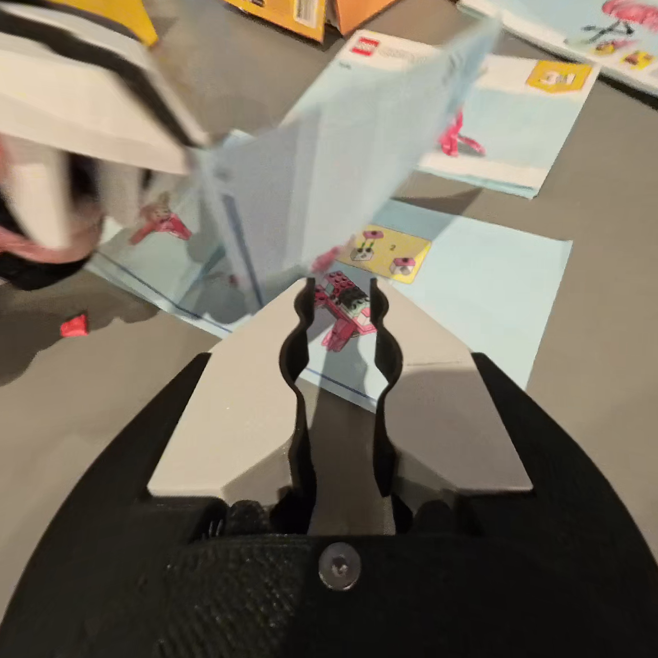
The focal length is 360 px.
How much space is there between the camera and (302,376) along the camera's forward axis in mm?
192

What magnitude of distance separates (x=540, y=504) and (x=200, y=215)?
10.08 inches

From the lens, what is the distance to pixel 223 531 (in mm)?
66

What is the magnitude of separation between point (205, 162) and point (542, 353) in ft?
0.53

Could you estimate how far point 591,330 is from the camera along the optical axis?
16.6cm

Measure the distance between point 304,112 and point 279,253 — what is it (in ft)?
0.15

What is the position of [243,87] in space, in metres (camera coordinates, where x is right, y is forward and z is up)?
(-0.077, 0.322, 0.220)

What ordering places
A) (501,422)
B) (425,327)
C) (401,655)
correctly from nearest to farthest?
1. (401,655)
2. (501,422)
3. (425,327)

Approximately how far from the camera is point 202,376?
0.09 metres

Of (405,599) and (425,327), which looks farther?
(425,327)

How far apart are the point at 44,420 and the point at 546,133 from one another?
0.35 m

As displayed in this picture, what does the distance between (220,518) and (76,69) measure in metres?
0.10

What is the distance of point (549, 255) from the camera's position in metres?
0.19

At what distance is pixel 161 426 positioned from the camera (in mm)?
78

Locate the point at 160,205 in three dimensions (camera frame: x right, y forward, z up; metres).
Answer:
(-0.121, 0.264, 0.091)

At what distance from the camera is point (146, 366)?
21.8 cm

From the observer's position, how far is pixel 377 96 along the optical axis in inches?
4.03

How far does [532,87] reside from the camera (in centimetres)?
23.9

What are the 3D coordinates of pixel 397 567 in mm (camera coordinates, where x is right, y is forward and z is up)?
(10, 51, -33)

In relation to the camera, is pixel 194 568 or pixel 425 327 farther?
pixel 425 327

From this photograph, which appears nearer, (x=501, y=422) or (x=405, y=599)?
(x=405, y=599)

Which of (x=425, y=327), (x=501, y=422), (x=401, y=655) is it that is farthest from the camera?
(x=425, y=327)

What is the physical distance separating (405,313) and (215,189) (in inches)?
2.48
